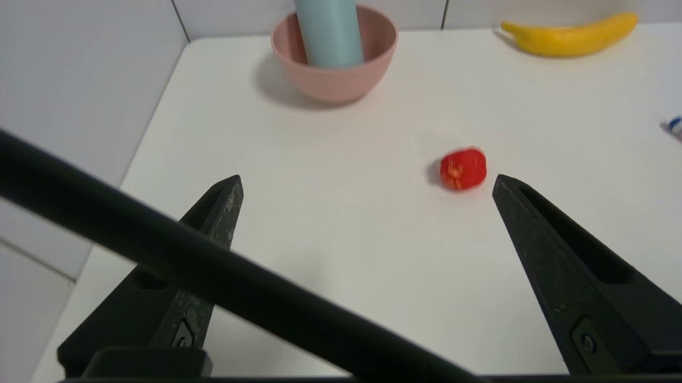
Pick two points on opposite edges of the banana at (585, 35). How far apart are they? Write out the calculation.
Real size ~ 15.1 cm
Edge pixels: (516, 40), (630, 32)
Apparent size = sqrt((630 - 516)**2 + (40 - 32)**2) = 114 px
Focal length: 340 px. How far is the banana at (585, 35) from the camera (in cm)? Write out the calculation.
Distance from the camera = focal length * real size / apparent size = 340 * 15.1 / 114 = 45.0 cm
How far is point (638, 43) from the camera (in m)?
0.488
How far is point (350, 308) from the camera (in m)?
0.289
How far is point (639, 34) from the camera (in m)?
0.500
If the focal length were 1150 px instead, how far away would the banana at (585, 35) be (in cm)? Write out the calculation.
Distance from the camera = focal length * real size / apparent size = 1150 * 15.1 / 114 = 152.3 cm
